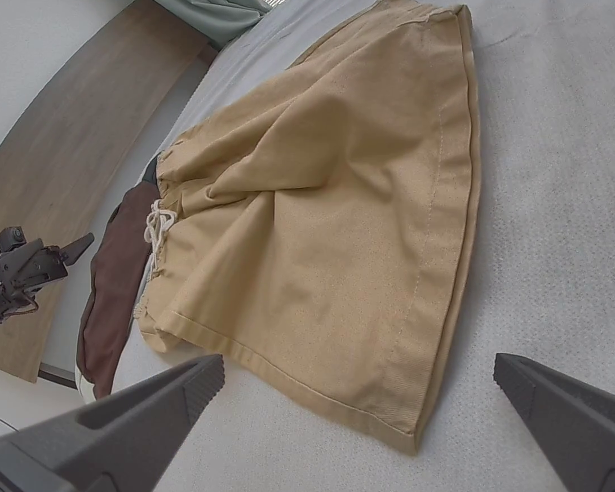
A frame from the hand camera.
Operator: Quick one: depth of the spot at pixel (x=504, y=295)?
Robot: 10.0 cm.
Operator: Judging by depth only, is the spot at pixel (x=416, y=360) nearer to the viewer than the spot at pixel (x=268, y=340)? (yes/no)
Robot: Yes.
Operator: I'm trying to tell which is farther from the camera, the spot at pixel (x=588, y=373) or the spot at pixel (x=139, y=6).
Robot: The spot at pixel (x=139, y=6).
